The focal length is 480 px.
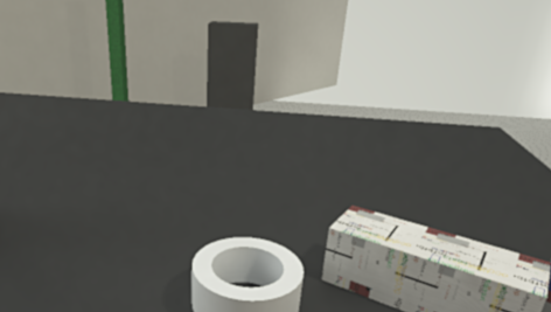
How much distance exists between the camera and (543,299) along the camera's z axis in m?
0.453

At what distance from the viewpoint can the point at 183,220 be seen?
667 mm

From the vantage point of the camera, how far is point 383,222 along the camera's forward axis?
0.559 m

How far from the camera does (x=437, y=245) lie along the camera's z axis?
20.46 inches

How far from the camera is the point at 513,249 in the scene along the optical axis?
672 millimetres

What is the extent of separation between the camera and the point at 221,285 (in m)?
0.454

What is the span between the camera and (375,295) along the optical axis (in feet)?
1.749

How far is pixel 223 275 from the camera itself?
0.527 metres
